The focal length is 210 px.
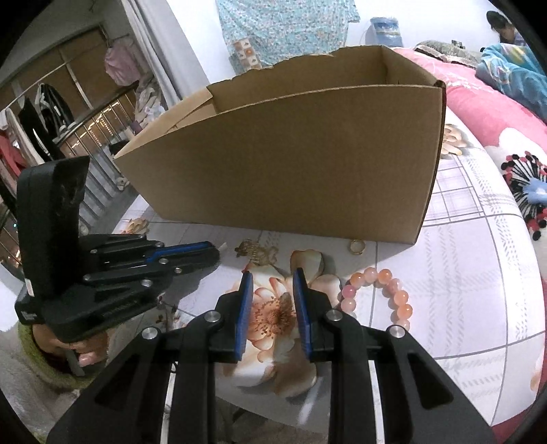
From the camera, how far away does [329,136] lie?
3.49 inches

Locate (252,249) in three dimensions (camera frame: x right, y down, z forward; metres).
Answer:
(-0.016, 0.020, 0.181)

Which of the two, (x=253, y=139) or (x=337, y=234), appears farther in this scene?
(x=337, y=234)

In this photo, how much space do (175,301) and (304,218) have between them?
0.452 feet

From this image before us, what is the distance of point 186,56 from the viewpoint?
48.79 inches

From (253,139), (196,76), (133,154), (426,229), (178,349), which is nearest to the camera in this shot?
(178,349)

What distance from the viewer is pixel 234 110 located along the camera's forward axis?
91 mm

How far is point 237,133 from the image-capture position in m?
0.10

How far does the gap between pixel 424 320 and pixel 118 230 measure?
0.43 meters

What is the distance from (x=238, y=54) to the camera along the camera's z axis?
1489 mm

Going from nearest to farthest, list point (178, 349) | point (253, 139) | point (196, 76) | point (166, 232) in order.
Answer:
1. point (178, 349)
2. point (253, 139)
3. point (166, 232)
4. point (196, 76)

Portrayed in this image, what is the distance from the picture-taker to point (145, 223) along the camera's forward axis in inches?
11.19

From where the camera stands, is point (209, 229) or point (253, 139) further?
point (209, 229)

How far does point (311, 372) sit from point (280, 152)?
0.423 ft

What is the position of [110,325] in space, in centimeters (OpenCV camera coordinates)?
(-9.0, 5.6, 8.2)

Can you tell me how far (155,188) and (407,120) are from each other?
22.2 centimetres

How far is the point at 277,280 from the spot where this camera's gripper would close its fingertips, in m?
0.03

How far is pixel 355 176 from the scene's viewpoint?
10.2 cm

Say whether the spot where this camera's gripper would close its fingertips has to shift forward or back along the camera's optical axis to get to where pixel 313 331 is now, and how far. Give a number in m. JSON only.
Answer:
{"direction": "back", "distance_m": 0.057}

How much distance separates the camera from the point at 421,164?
0.08 metres

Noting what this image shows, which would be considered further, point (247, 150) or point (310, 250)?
point (310, 250)

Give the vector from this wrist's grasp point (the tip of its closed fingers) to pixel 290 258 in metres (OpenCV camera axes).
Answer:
(0.014, -0.012, 0.033)

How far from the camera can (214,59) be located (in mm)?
1448

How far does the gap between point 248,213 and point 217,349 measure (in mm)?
122

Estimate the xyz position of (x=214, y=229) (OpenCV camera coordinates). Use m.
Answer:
(-0.059, 0.003, 0.216)

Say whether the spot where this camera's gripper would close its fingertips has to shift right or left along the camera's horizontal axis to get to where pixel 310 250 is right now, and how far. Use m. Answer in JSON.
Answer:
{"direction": "right", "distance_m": 0.029}

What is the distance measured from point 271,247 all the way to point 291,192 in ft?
0.20
